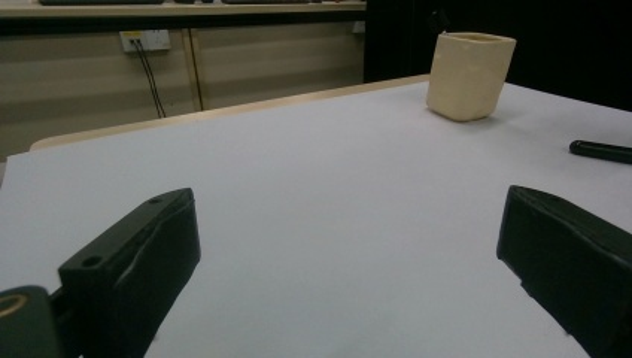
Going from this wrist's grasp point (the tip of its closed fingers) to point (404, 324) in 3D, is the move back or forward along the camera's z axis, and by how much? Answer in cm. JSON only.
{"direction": "forward", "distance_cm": 7.2}

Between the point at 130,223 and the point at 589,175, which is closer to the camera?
the point at 130,223

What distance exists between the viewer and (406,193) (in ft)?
0.990

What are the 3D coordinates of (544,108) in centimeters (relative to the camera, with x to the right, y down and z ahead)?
(37.2, -11.6, 52.3)

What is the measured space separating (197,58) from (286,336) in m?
1.449

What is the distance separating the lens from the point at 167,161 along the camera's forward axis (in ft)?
1.124

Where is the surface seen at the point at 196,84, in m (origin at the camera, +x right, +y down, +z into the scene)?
(-0.537, -0.423, 1.436)

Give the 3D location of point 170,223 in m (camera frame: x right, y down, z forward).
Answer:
(-0.034, 0.010, 0.076)

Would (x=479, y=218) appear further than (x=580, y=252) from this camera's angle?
Yes

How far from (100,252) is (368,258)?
0.190 metres

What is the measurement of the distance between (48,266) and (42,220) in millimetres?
62

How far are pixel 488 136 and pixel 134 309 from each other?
45.2 centimetres

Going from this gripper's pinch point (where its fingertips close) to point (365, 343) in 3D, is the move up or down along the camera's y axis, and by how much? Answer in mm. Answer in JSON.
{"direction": "down", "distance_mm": 82}

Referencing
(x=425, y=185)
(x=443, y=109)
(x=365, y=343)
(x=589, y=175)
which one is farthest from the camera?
(x=443, y=109)

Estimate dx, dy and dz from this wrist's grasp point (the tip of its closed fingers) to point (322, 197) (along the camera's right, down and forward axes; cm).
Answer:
(-0.4, 0.9, 17.9)

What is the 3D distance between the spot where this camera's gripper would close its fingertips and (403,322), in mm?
112

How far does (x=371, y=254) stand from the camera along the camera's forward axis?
23.3 centimetres

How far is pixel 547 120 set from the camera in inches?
18.74

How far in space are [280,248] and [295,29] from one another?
1.554m

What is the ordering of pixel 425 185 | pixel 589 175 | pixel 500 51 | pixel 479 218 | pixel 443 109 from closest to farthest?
pixel 479 218, pixel 425 185, pixel 589 175, pixel 500 51, pixel 443 109

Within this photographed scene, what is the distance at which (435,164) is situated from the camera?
1.150 ft

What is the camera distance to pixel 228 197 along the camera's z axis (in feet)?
0.948

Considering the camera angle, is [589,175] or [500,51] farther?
[500,51]

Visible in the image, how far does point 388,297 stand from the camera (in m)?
0.201

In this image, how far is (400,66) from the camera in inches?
55.84

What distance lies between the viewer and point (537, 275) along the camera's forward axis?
0.079 metres

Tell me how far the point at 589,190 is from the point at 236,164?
35.4 centimetres
